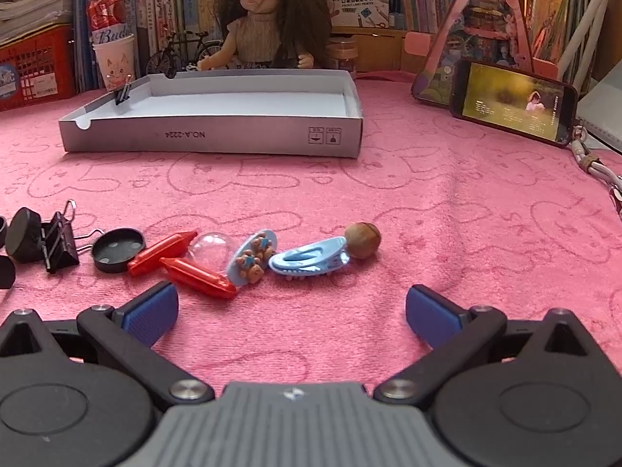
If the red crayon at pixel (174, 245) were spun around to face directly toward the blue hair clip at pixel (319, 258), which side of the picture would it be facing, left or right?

right

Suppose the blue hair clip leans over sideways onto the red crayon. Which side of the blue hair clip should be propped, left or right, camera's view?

left

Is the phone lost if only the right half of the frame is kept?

no

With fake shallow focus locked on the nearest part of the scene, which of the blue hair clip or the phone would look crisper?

the blue hair clip

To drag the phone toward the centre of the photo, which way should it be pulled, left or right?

left

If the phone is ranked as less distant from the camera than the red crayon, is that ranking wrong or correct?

wrong

